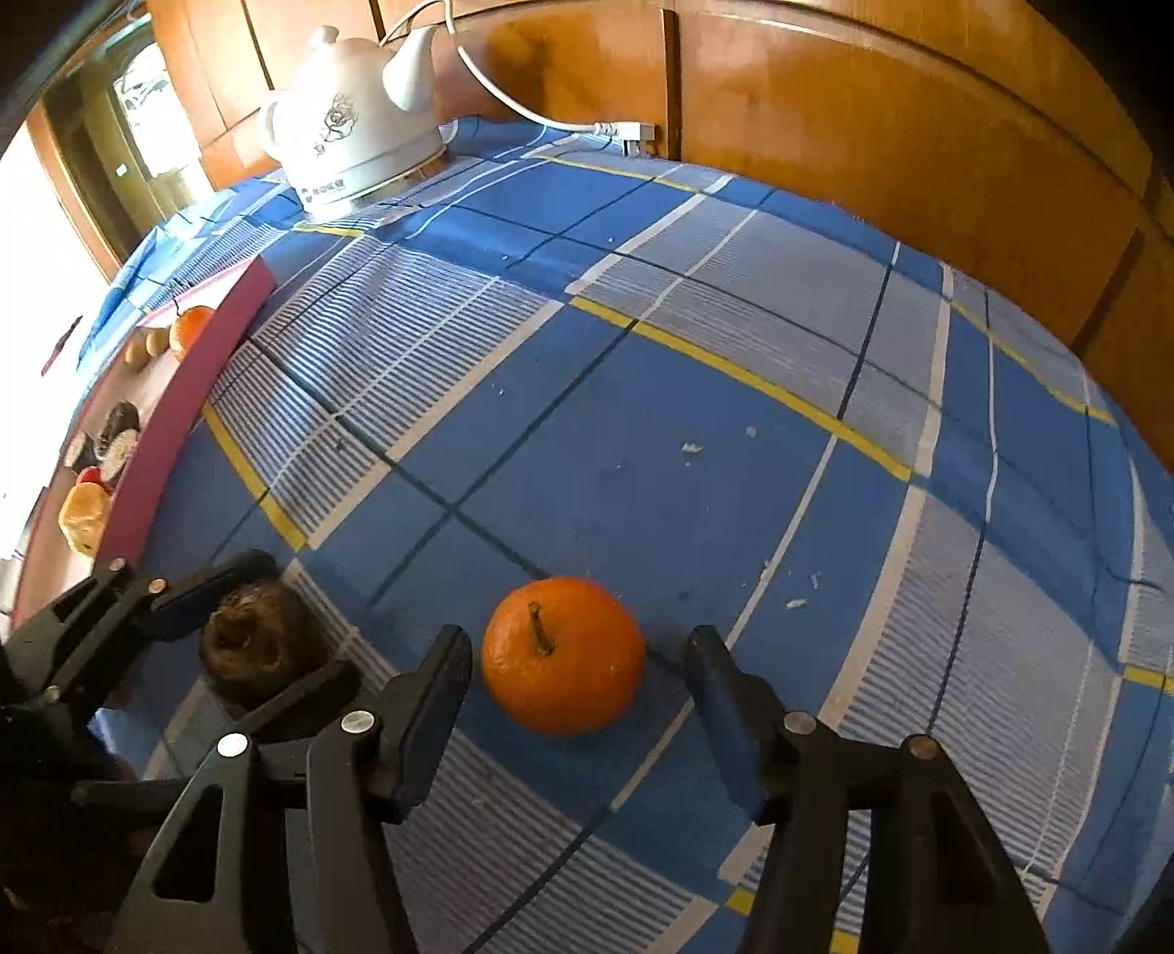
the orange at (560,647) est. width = 38 mm
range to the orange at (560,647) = 93 mm
